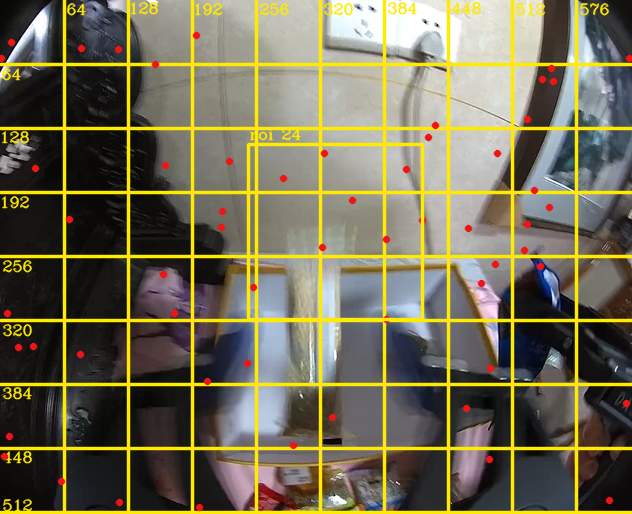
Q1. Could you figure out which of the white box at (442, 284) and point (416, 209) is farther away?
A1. point (416, 209)

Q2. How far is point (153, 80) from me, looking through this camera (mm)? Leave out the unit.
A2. 217

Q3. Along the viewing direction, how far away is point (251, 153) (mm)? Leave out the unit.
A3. 324

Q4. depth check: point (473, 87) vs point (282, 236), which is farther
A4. point (282, 236)

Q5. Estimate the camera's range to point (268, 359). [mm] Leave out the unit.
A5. 328

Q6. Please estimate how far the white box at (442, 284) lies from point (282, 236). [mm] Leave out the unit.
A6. 296

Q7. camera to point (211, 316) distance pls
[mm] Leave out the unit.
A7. 368

